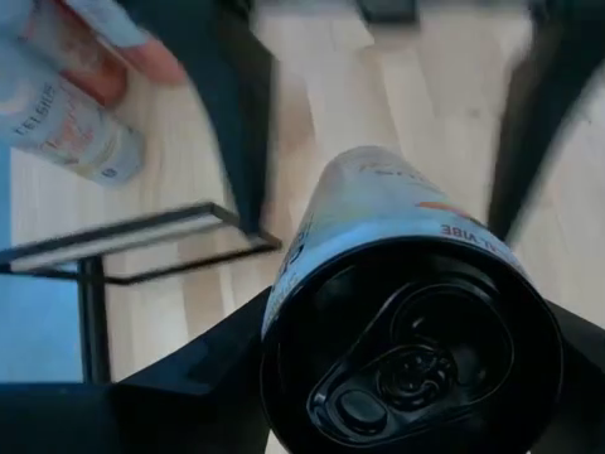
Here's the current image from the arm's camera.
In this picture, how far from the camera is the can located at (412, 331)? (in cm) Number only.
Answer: 7.3
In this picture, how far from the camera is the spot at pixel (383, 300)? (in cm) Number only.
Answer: 7.4
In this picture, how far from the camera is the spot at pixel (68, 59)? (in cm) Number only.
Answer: 32.5
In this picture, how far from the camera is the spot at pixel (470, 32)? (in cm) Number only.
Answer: 46.8
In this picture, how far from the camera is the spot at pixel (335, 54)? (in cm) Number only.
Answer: 50.4
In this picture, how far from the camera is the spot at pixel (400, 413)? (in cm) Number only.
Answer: 7.4
